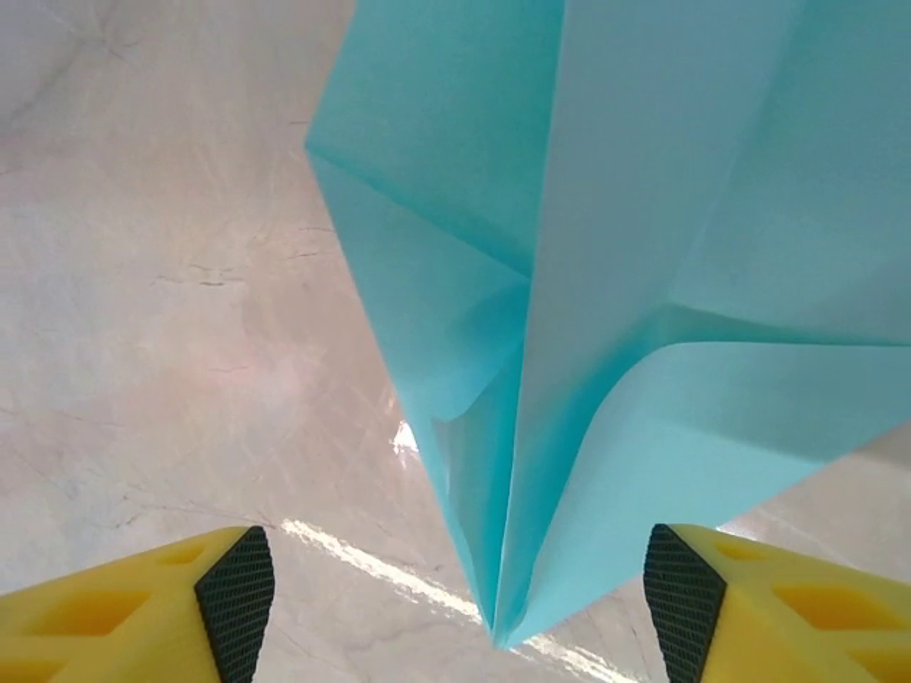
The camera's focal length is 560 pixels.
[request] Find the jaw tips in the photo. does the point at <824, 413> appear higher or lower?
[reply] The point at <824, 413> is higher in the photo.
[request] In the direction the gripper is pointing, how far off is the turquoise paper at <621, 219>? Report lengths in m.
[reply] 0.037 metres in the pointing direction.
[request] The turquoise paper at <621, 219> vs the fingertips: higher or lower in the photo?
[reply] In the photo, the turquoise paper at <621, 219> appears higher than the fingertips.
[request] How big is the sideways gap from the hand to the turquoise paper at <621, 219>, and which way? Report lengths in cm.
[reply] Approximately 3.1 centimetres right.
